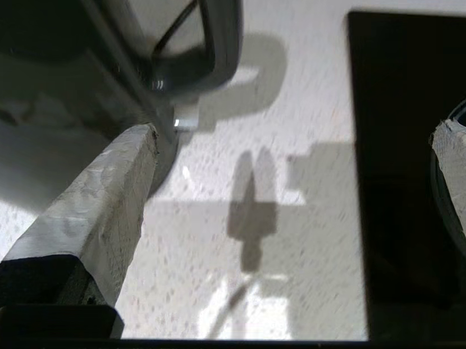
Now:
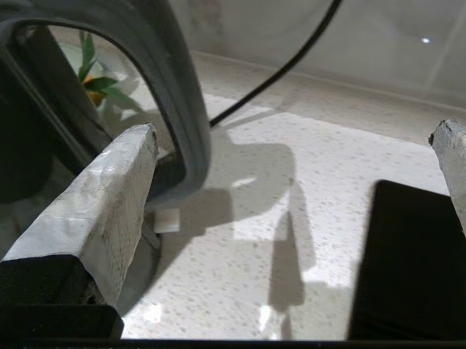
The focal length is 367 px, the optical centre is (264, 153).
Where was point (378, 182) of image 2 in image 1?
[349, 14]
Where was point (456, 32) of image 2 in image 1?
out of view
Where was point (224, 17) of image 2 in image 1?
out of view
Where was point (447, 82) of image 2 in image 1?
out of view
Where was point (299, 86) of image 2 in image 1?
out of view
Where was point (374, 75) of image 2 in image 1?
out of view
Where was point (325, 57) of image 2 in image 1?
out of view
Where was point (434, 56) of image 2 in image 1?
out of view
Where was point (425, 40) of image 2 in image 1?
out of view
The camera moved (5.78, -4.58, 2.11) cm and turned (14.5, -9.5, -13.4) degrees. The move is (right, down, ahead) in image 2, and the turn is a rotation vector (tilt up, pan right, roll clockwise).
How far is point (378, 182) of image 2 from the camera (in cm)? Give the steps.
Same point in image 1: (349, 14)
Lens distortion: small
Corrected for the turn = (349, 14) rotated by (-14.5, 9.5, 13.4) degrees = (429, 137)
Disparity in x = 429 - 378 = 51 px
Pixels from centre = 429 - 264 = 165 px
Depth = (focal length * move right - pixels from centre * move ahead) / disparity = (367 * 5.78 - 165 * 2.11) / 51 = (2121.26 - 348.15) / 51 = 1773.11 / 51 = 34.8 cm
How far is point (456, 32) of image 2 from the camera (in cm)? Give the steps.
Same point in image 1: out of view, so can't triangulate
Depth ~ 27.0 cm
